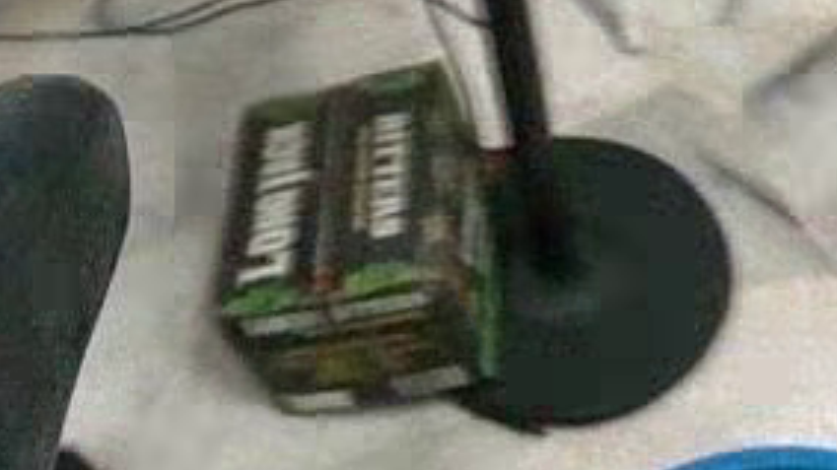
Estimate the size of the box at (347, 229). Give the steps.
Actual size ≈ 25.3 cm
Opposite edges: (327, 91), (374, 404)
Size in pixels = √((374 − 327)² + (404 − 91)²) = 317 px
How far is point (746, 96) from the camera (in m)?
1.109
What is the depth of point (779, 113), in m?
1.088
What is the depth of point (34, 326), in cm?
8.1
